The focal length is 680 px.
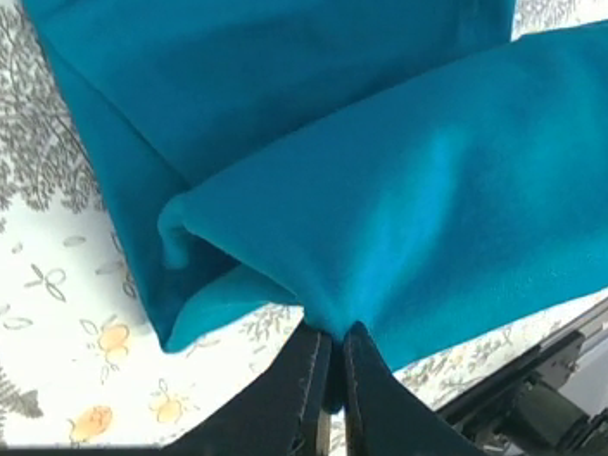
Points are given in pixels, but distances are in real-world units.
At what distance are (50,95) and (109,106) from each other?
0.68 inches

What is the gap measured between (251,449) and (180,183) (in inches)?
6.92

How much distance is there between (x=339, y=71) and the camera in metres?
0.263

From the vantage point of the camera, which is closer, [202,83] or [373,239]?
[373,239]

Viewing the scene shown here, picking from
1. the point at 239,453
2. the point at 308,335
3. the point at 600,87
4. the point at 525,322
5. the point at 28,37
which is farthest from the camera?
the point at 525,322

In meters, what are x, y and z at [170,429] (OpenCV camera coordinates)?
(-0.063, 0.096, 0.323)

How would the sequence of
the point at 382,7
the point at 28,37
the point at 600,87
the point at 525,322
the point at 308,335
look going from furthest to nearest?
the point at 525,322, the point at 382,7, the point at 28,37, the point at 600,87, the point at 308,335

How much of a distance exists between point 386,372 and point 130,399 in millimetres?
217

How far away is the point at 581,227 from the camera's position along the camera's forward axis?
0.162 m

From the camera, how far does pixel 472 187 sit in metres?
0.162

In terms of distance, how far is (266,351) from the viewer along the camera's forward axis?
1.123 ft

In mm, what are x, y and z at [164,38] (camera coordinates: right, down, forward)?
(-43, -59, 215)

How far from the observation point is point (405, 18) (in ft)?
0.893

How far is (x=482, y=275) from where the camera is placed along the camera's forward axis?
0.159 meters

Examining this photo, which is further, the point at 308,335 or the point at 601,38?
the point at 601,38

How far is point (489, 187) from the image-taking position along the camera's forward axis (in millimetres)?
162

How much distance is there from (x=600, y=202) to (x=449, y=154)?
0.040 meters

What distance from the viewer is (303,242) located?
14.7 centimetres

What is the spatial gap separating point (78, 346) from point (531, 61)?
0.634 ft

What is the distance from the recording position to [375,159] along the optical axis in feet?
0.535

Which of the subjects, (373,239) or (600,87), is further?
(600,87)

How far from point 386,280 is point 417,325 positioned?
0.016 m

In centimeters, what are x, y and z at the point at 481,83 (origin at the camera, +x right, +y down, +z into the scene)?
(4.8, -3.9, 18.1)
